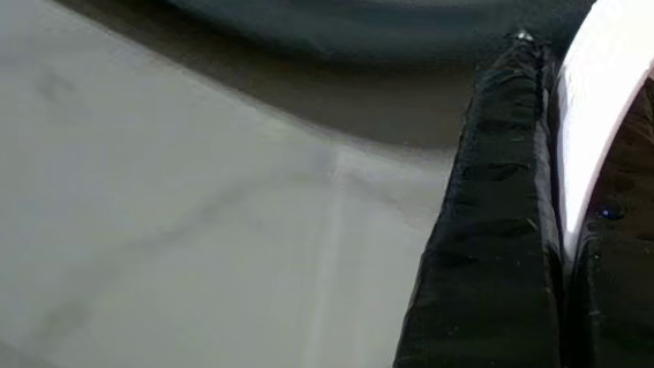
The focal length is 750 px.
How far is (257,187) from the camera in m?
0.498

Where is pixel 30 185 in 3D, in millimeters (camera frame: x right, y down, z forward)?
(-180, -1, 514)

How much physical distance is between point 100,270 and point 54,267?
2.9cm

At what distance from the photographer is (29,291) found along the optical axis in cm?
56.1

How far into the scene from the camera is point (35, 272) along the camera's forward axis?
0.552 m

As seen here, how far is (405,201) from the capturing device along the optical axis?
1.616ft

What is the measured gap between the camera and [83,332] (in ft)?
1.899

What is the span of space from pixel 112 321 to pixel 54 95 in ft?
0.581

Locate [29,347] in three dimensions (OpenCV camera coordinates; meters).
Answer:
(-0.197, 0.110, 0.569)

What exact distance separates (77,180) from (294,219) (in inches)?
5.32

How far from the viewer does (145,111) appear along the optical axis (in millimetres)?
475

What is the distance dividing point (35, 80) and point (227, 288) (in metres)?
0.184

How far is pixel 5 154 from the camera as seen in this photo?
19.78 inches

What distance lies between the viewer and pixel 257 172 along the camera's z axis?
49.2 cm

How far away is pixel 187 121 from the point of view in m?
0.476

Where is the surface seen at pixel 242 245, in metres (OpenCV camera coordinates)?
(-0.053, 0.040, 0.527)

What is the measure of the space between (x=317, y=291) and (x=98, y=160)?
0.167 meters

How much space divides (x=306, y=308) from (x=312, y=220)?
0.257 feet
